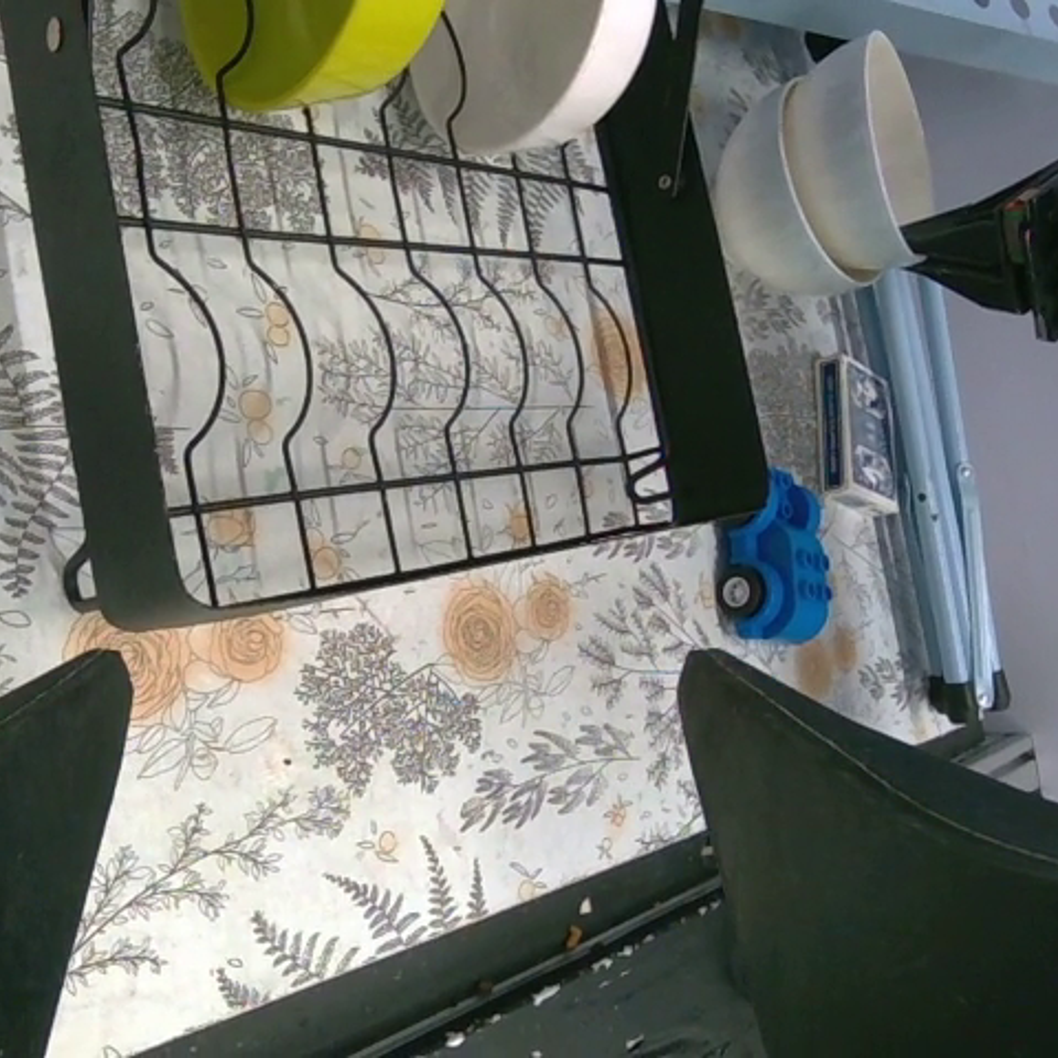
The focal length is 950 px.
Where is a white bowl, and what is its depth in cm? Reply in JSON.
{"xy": [772, 247], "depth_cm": 50.6}
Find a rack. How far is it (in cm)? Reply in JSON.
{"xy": [402, 373], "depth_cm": 37.6}
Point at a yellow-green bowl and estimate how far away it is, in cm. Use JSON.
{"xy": [331, 45], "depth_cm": 26.9}
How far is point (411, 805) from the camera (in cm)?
34.8
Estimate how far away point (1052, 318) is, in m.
0.467
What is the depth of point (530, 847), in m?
0.382
